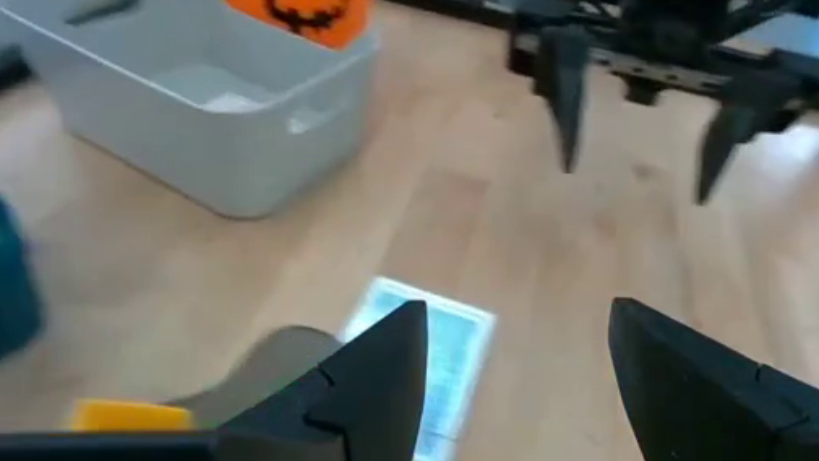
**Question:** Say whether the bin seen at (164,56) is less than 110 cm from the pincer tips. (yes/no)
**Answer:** yes

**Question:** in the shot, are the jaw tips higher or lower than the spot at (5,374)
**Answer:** higher

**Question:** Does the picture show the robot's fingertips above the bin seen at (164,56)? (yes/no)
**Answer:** no

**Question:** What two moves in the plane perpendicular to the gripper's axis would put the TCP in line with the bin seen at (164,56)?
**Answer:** left 25.5 cm and up 4.0 cm

